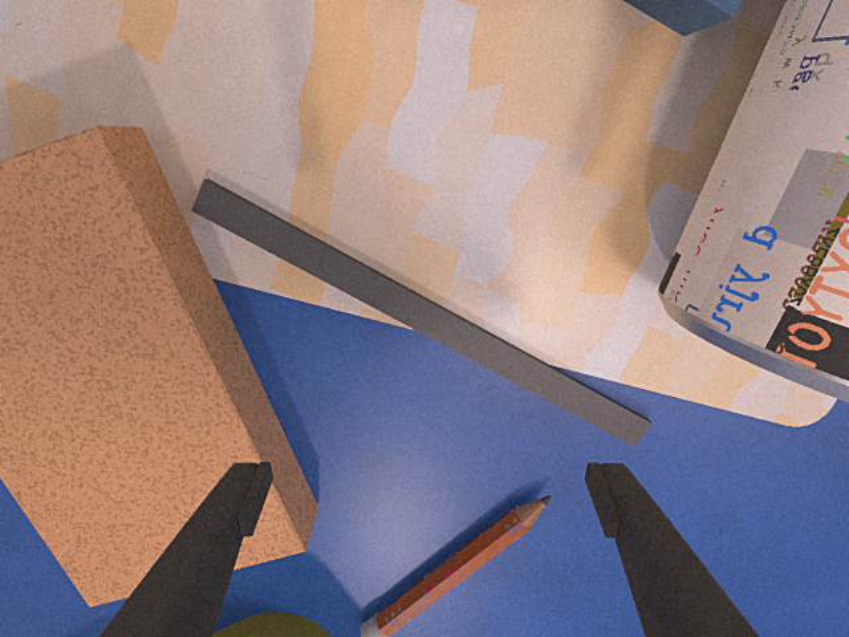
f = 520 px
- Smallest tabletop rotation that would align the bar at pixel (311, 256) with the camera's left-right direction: 30 degrees
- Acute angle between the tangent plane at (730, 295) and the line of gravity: 27 degrees
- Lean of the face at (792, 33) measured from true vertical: 2 degrees
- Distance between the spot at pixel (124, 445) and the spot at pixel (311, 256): 83 mm
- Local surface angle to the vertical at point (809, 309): 47 degrees
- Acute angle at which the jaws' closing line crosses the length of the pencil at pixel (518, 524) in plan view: 45 degrees
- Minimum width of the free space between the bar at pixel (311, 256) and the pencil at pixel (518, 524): 32 mm
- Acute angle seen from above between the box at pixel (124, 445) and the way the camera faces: 18 degrees
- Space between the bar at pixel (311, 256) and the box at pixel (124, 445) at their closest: 4 mm
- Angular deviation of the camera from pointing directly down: 19 degrees
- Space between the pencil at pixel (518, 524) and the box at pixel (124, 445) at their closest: 51 mm
